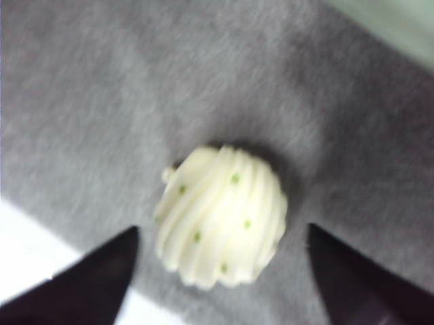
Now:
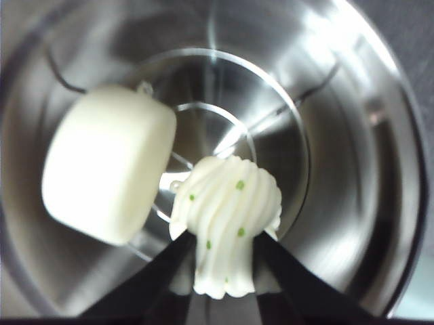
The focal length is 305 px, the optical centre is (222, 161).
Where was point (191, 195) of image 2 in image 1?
moved
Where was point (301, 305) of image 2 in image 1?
on the gripper
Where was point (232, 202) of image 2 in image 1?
moved
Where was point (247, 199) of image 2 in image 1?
moved
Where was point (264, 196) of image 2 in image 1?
moved
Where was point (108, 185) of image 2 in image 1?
out of view
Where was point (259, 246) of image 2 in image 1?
on the gripper
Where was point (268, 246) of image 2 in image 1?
on the gripper
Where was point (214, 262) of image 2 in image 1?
moved
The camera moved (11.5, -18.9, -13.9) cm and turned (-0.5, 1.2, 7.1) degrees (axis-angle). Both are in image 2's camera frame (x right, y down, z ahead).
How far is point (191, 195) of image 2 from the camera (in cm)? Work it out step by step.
Match in image 1: it moved, so can't triangulate
Depth by eye ≈ 11.5 cm
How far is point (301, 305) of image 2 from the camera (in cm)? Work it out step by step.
Match in image 1: it moves with the camera, so can't triangulate
Depth by eye ≈ 7.0 cm
